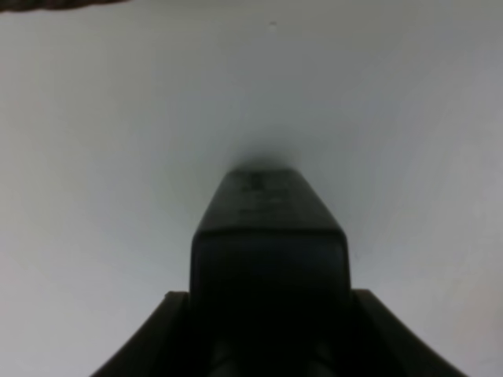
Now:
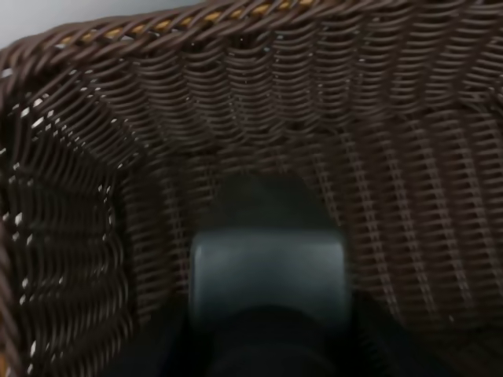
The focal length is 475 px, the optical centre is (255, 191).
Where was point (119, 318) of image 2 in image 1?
out of view
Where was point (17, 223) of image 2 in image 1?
out of view
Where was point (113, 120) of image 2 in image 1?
out of view
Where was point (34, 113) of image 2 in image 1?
out of view
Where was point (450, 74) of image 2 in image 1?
out of view
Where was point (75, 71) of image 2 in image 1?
out of view
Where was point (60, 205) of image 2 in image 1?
out of view
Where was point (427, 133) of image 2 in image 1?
out of view
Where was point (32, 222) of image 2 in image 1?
out of view
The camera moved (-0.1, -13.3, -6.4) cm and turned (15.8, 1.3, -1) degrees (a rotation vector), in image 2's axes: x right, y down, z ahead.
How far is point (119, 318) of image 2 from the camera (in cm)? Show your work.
Same point in image 1: out of view, so can't triangulate
Estimated depth ≈ 25.8 cm
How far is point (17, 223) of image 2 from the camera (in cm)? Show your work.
Same point in image 1: out of view, so can't triangulate
Estimated depth ≈ 19.6 cm
